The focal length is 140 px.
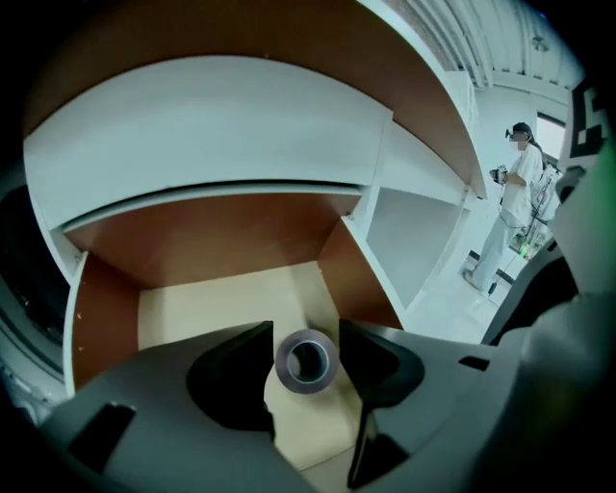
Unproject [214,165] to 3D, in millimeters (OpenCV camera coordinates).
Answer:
(-56, -48, 71)

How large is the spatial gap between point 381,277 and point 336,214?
7.8 centimetres

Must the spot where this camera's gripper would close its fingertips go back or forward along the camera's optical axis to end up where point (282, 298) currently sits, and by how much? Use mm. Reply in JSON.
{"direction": "forward", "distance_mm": 66}

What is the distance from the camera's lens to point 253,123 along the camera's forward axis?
0.066 meters

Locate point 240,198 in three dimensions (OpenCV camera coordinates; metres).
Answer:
(-0.049, -0.034, 0.095)

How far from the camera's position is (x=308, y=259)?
20.9 centimetres

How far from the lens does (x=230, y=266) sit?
15.6 cm

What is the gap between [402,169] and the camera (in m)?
0.150

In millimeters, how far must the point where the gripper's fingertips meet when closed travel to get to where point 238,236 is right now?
96

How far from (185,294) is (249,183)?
0.502 feet

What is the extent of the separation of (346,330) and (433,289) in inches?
36.54

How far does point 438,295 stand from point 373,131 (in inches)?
37.67

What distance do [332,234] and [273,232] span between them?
0.072 meters

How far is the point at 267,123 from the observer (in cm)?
6.9

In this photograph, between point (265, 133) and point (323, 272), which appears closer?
point (265, 133)

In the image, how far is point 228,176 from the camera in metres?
0.079

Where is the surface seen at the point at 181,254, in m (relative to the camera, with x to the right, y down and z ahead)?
(-0.120, 0.008, 0.112)

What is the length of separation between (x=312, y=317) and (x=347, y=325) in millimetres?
96

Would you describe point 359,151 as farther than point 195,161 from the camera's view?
Yes

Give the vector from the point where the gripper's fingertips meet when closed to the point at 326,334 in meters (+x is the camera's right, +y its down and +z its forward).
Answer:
(0.015, 0.056, 0.052)

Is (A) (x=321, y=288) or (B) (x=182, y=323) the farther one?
(A) (x=321, y=288)

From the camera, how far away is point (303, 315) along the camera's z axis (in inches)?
6.71

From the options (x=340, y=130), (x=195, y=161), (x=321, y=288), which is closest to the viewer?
(x=195, y=161)

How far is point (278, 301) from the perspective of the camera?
0.564 feet

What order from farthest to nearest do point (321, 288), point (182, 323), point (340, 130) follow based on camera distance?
point (321, 288), point (182, 323), point (340, 130)

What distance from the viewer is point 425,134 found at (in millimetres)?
122

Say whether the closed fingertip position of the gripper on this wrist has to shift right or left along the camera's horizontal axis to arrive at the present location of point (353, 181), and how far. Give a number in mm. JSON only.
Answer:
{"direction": "right", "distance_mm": 32}
